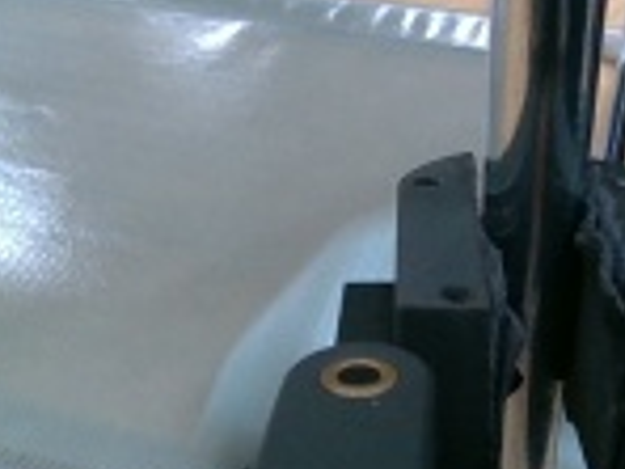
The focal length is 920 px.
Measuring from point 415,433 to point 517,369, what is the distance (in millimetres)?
35

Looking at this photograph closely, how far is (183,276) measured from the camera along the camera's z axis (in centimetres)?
25.0

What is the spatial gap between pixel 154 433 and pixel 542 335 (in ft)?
0.42

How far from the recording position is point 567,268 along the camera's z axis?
0.311 ft

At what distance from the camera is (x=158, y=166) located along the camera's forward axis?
0.962ft

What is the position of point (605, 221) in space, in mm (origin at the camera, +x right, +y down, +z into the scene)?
(31, -1, 92)

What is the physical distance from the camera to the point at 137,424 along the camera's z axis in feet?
0.69

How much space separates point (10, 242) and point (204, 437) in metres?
0.10

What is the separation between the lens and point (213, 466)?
19.9 cm

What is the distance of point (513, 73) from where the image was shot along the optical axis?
0.281ft

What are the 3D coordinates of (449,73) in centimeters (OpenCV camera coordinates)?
(5.2, -5.9, 33.5)

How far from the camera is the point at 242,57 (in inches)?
13.95

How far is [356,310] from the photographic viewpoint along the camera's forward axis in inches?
3.65

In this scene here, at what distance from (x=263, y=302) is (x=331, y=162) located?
6.8cm

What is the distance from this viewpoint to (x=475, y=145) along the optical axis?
0.29 m

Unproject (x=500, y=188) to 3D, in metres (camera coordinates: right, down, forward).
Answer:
(0.020, -0.005, 0.093)

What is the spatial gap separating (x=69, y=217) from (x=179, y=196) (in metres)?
0.03
